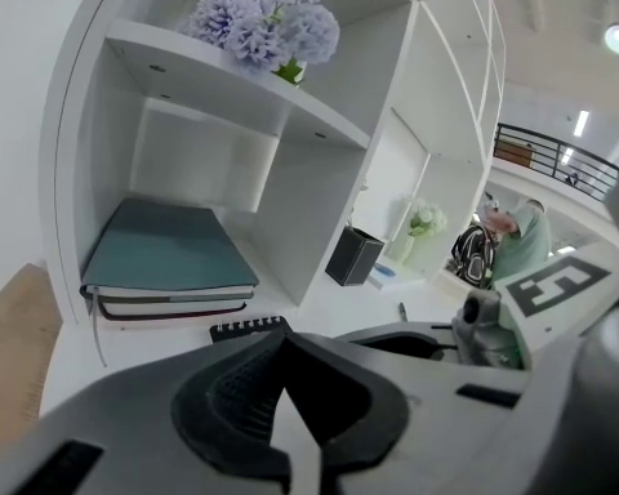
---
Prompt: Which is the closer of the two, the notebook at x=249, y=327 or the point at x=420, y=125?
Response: The notebook at x=249, y=327

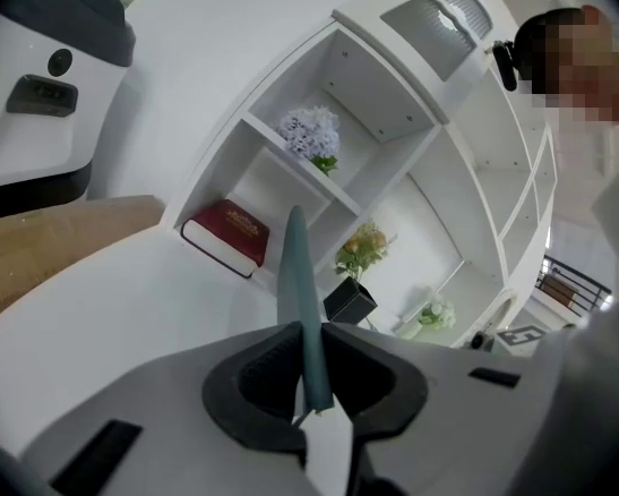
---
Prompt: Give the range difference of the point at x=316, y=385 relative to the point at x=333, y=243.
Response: -23.2 centimeters

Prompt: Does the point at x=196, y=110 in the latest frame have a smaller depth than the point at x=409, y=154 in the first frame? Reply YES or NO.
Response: YES

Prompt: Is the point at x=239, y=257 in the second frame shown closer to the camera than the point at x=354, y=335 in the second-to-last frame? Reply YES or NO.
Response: NO

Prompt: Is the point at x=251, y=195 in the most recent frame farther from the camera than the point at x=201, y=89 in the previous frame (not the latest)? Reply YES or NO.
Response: YES

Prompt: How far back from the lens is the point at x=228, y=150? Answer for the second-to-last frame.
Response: 32.7 centimeters

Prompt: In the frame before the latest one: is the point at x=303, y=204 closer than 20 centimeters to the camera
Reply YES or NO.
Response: NO

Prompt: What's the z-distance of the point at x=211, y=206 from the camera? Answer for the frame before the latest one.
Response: 35.8 centimeters

